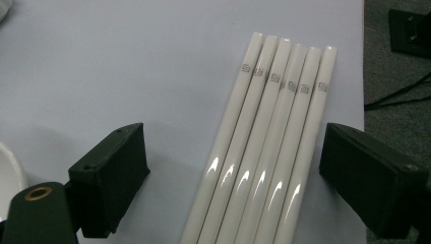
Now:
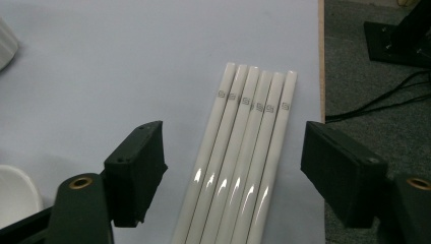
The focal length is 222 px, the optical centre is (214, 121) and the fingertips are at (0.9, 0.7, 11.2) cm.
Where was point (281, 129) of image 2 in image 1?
[317, 113]
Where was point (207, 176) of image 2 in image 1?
[226, 165]
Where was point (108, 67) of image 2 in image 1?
[113, 33]
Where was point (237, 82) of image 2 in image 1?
[265, 56]
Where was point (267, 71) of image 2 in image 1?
[302, 45]
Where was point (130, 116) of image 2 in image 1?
[135, 90]
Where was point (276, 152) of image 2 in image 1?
[310, 140]
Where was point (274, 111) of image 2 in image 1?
[309, 92]
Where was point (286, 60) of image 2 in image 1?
[322, 34]
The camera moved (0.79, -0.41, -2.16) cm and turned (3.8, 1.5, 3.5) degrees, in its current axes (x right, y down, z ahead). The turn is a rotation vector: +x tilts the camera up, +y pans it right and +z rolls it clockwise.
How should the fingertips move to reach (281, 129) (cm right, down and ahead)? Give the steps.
Same point in image 1: (317, 113)
Lens distortion: small
Without the rotation = (317, 113) rotated by (-3.8, -1.5, -3.5) degrees = (310, 122)
Parallax in x = 310 - 281 = 29 px
Pixels from centre = 310 - 214 = 96 px
Depth = (focal length · move right - pixels from centre · move ahead) / parallax = (222 · 0.79 - 96 · (-2.16)) / 29 = (175.38 - (-207.36)) / 29 = 382.74 / 29 = 13.2 cm
Right of the camera = (x - centre x) · depth / focal length = (281 - 214) · 13.2 / 222 = 4.0 cm
Down from the camera = (y - centre y) · depth / focal length = (129 - 121) · 13.2 / 222 = 0.5 cm
From the fingertips = (right, down, depth) - fingertips = (4.0, 0.5, 13.2) - (0.9, 0.7, 11.2) = (3.1, -0.2, 2.0) cm
If I closed now, would that point be between the fingertips? no
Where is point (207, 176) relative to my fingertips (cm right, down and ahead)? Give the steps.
Same point in image 1: (226, 165)
Lens distortion: small
Without the rotation = (226, 165) rotated by (-3.8, -1.5, -3.5) degrees = (223, 180)
Parallax in x = 223 - 207 = 16 px
Pixels from centre = 223 - 214 = 9 px
Depth = (focal length · move right - pixels from centre · move ahead) / parallax = (222 · 0.79 - 9 · (-2.16)) / 16 = (175.38 - (-19.44)) / 16 = 194.82 / 16 = 12.2 cm
Right of the camera = (x - centre x) · depth / focal length = (207 - 214) · 12.2 / 222 = -0.4 cm
Down from the camera = (y - centre y) · depth / focal length = (176 - 121) · 12.2 / 222 = 3.0 cm
From the fingertips = (right, down, depth) - fingertips = (-0.4, 3.0, 12.2) - (0.9, 0.7, 11.2) = (-1.3, 2.3, 1.0) cm
If I closed now, would that point be between the fingertips? no
